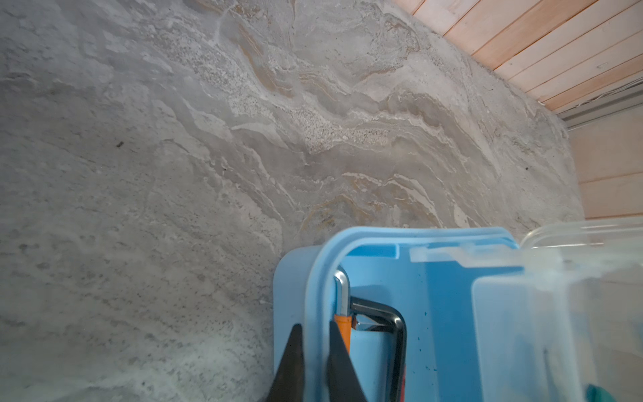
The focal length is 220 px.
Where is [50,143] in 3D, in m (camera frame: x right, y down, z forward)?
(-0.123, -0.028, 0.105)

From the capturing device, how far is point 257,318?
0.14 meters

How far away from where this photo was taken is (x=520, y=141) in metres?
0.35

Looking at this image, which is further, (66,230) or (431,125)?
(431,125)

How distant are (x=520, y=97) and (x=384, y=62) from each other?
31.4 cm

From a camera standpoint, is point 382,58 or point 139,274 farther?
point 382,58

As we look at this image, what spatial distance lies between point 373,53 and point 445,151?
0.12 metres

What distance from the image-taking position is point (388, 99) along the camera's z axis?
8.63 inches

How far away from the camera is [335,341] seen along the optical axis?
8.1cm

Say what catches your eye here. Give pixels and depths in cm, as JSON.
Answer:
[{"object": "tool kit", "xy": [382, 235], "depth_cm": 9.4}]

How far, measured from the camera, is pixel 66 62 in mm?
112

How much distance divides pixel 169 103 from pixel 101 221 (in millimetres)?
69

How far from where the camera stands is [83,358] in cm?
9.9

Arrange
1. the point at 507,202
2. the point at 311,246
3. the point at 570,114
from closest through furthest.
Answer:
the point at 311,246, the point at 507,202, the point at 570,114

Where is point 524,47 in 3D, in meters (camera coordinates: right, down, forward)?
(0.326, -0.233, 0.351)

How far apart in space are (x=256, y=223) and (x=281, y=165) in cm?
4.1

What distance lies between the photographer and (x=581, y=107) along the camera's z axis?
0.48m

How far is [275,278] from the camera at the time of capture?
0.463ft
